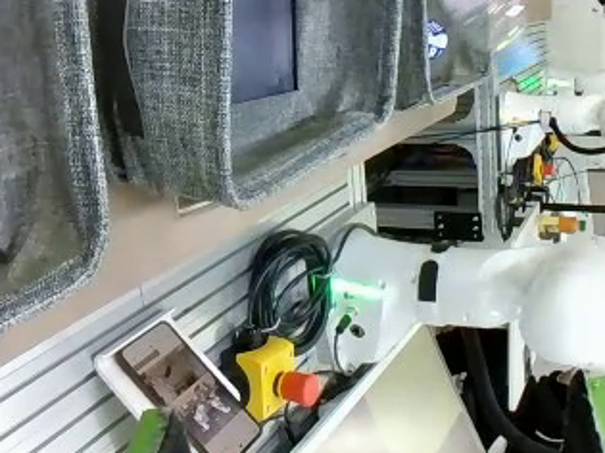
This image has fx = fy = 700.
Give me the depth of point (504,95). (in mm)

~1976 millimetres

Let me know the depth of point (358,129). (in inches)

~23 inches

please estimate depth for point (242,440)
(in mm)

~646 millimetres

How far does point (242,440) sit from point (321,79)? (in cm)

~35 centimetres

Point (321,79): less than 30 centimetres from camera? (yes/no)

no

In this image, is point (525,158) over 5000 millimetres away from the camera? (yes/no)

no

